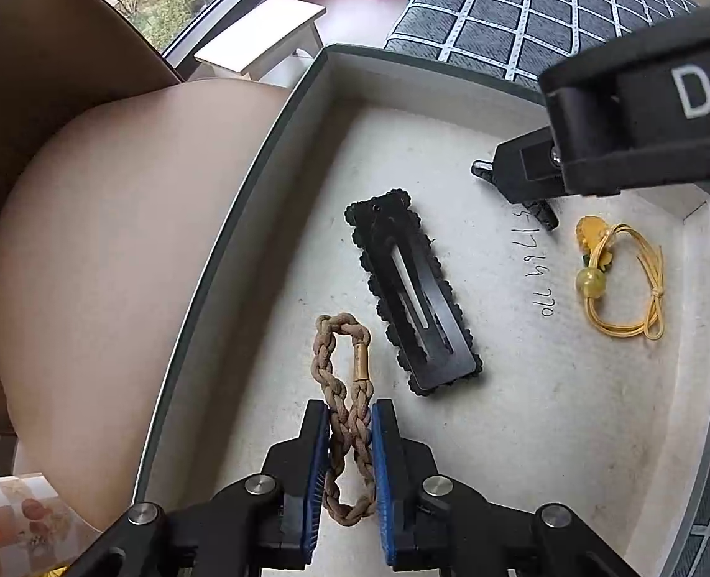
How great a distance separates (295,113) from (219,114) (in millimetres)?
253

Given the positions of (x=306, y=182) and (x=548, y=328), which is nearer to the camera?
(x=548, y=328)

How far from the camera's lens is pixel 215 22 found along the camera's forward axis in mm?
770

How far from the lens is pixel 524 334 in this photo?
0.469 feet

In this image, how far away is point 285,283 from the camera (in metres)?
0.16

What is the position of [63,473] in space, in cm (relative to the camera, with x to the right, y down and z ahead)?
(-28.6, 17.5, 26.2)

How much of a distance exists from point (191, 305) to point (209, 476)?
0.07 m

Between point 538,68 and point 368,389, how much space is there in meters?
0.21

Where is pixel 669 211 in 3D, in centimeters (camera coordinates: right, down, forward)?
(16.9, -4.5, 15.3)

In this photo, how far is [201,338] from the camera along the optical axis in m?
0.13

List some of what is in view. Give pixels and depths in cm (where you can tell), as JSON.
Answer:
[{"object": "braided bracelet", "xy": [345, 386]}, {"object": "black barrette", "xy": [413, 293], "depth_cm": 14.3}]

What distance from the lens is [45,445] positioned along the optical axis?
27.2 cm

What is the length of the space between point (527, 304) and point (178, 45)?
3.360ft

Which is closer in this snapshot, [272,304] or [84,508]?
[272,304]

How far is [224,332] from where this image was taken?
142 millimetres

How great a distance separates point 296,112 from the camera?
0.15m

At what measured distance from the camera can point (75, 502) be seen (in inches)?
10.01

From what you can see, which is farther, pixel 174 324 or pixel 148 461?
pixel 174 324
